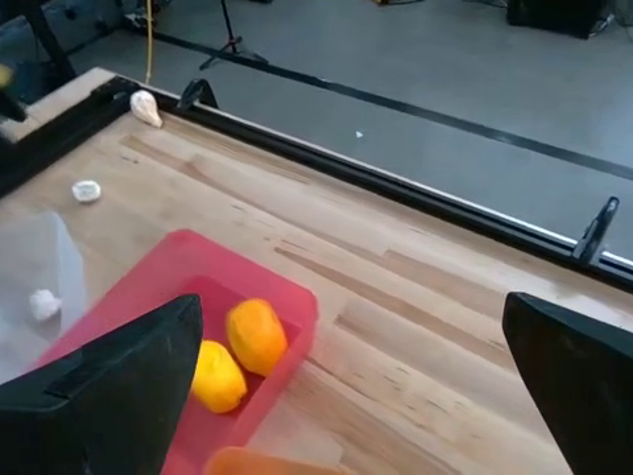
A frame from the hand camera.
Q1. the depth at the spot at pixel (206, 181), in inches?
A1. About 23.6in from the camera.

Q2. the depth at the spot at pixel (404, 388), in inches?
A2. About 15.5in from the camera.

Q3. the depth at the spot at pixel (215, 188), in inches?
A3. About 23.2in from the camera.

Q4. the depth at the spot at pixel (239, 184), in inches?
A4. About 23.3in from the camera.

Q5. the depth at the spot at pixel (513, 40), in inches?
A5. About 101.6in from the camera.

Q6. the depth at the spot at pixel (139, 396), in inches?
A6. About 3.0in from the camera.

